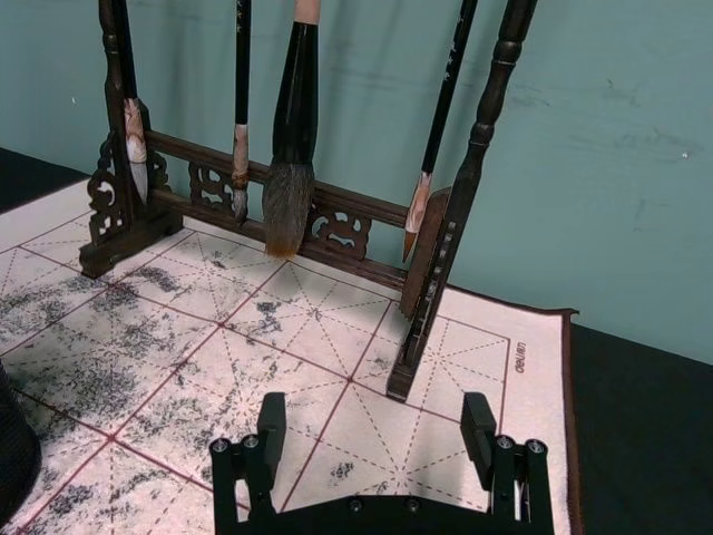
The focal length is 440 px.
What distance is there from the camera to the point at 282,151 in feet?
0.824

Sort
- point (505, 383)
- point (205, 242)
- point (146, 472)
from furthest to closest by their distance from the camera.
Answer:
1. point (205, 242)
2. point (505, 383)
3. point (146, 472)

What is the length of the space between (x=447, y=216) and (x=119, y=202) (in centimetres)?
24.7

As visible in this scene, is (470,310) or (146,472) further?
(470,310)

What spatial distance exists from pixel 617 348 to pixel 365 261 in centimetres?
22.2

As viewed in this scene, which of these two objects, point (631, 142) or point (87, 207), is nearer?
point (631, 142)

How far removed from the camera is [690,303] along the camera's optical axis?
13.73 inches

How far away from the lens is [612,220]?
0.339m

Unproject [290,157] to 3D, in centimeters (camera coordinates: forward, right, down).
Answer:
(25.1, -3.7, -6.3)

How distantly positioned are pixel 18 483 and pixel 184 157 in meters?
0.211

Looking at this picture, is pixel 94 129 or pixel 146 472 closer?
pixel 146 472

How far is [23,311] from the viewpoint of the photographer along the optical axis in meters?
0.296

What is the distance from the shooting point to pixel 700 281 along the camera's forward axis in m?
0.339

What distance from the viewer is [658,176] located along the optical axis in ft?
1.037

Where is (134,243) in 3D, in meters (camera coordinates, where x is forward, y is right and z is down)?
(0.359, -0.181, -0.020)

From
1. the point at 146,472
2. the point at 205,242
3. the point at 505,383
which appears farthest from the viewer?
the point at 205,242

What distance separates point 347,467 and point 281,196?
15.7 cm

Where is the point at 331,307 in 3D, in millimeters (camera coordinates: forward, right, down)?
(346, -18, 31)

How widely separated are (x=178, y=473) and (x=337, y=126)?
28.1 centimetres

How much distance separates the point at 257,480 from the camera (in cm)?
12.9

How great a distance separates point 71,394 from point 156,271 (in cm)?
12.5

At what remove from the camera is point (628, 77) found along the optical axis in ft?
0.965

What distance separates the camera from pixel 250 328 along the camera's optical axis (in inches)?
12.31
